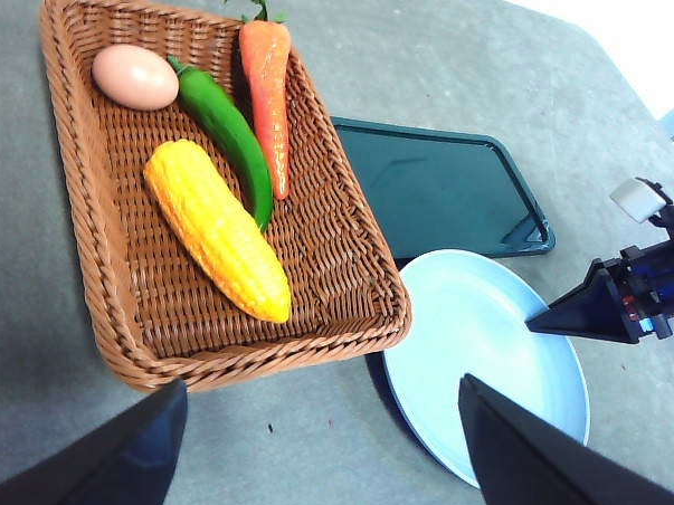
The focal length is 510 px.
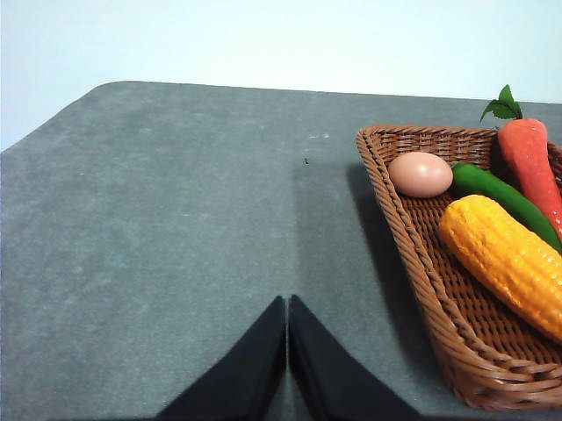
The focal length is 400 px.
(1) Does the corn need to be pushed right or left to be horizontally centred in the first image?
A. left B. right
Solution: B. right
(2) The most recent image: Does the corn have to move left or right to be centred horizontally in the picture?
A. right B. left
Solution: B. left
